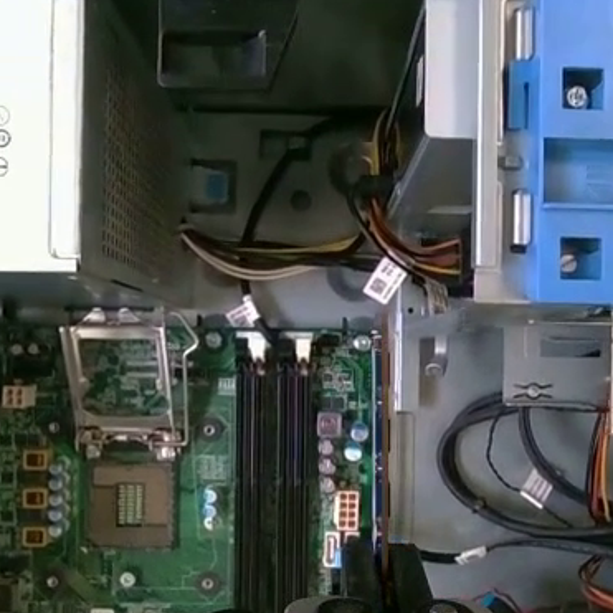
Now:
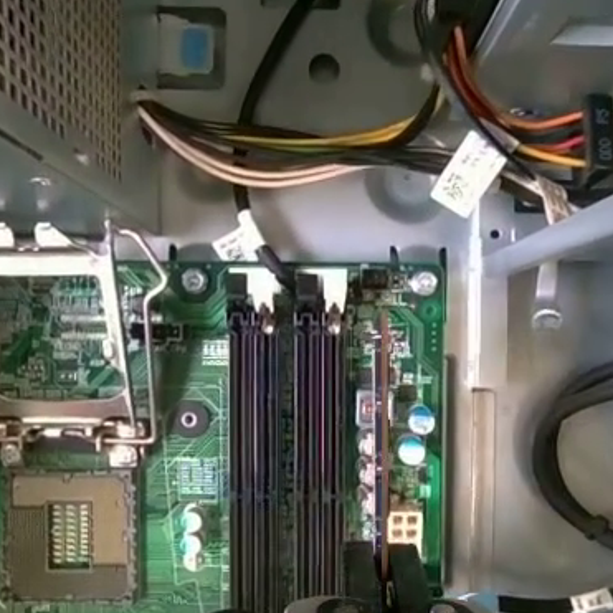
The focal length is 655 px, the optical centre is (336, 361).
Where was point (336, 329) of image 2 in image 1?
[305, 372]
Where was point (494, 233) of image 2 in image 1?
[410, 310]
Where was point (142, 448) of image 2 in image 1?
[179, 448]
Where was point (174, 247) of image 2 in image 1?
[200, 316]
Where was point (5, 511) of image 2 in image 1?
[88, 488]
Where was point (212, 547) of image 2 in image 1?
[223, 514]
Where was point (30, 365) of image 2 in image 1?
[106, 393]
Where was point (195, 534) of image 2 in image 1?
[212, 504]
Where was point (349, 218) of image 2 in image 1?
[315, 297]
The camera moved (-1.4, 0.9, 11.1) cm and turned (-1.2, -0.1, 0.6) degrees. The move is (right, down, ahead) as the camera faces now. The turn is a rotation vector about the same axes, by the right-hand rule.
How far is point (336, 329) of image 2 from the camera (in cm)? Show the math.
Match in image 1: (305, 372)
Lens distortion: small
Corrected for the turn = (305, 372) rotated by (1.2, 0.1, -0.6) degrees = (306, 359)
Parallax in x = 306 - 336 = -30 px
Pixels from centre = 306 - 336 = -30 px
Depth = (focal length * move right - pixels from centre * move ahead) / parallax = (655 * (-1.4) - (-30) * 11.1) / (-30) = (-917 - (-333)) / (-30) = -584 / (-30) = 19.5 cm
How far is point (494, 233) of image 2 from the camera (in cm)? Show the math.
Match in image 1: (410, 310)
Lens distortion: small
Corrected for the turn = (410, 310) rotated by (1.2, 0.1, -0.6) degrees = (411, 295)
Parallax in x = 411 - 494 = -83 px
Pixels from centre = 411 - 336 = 75 px
Depth = (focal length * move right - pixels from centre * move ahead) / parallax = (655 * (-1.4) - 75 * 11.1) / (-83) = (-917 - 832.5) / (-83) = -1749.5 / (-83) = 21.1 cm
